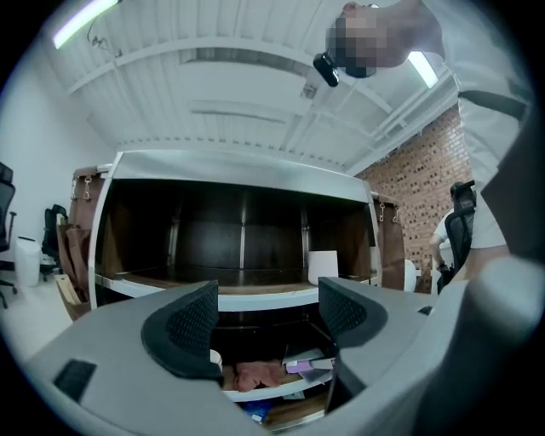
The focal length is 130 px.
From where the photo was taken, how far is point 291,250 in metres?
0.69

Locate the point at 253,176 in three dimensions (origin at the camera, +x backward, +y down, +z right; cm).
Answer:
(-26.2, -8.4, -3.6)

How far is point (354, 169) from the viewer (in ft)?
8.98

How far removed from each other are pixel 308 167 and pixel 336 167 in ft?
11.21

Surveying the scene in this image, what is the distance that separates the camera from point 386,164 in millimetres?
1922

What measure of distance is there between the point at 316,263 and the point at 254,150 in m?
2.75

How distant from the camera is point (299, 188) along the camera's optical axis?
28.0cm

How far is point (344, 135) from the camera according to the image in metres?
1.86

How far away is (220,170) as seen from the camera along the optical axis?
251mm

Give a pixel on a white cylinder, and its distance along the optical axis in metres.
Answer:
(323, 265), 0.305 metres

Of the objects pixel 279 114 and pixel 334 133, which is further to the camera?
pixel 334 133

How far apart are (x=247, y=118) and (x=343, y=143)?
79.08 inches

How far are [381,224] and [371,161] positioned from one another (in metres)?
2.88

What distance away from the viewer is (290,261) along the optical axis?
2.210 ft

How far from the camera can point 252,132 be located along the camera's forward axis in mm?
2196

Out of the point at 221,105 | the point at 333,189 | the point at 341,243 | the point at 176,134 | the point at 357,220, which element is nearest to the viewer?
the point at 333,189

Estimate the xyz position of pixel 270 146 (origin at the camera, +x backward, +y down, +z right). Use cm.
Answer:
(-256.3, -152.1, -0.4)

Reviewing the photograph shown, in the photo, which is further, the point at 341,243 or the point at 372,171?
the point at 372,171
